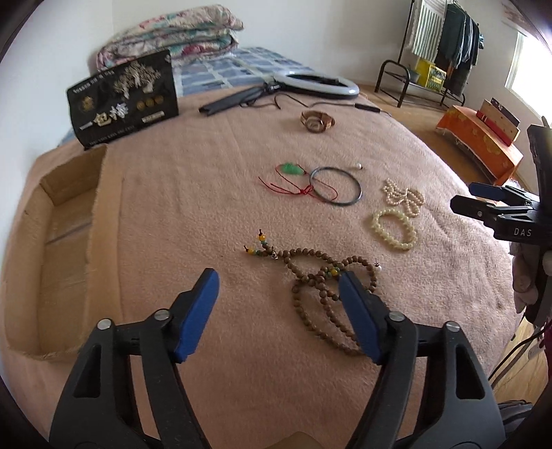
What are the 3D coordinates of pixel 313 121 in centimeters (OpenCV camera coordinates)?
(6.4, -16.9, 34.1)

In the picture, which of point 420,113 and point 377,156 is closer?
point 377,156

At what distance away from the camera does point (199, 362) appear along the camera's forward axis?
134mm

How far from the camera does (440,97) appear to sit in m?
1.886

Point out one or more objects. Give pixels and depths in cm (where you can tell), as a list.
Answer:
- pink blanket (206, 193): 24.2 cm
- brown wooden bead strand (324, 287)

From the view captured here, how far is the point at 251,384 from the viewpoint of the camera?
0.417 feet

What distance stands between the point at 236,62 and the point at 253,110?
0.612m

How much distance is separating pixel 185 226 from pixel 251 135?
18.9cm

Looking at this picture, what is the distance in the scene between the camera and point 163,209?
224mm

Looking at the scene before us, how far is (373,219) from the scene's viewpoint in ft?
0.763

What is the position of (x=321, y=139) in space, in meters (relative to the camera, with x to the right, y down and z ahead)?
(0.073, -0.130, 0.332)

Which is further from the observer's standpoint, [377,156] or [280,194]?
[377,156]

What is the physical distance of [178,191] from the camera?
24.1cm

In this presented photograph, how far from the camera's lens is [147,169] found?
0.869 feet

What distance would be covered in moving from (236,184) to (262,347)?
18.4cm

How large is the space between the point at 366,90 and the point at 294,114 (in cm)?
169.4

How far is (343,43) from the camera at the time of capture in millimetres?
1310

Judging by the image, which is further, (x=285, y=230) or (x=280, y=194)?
(x=280, y=194)
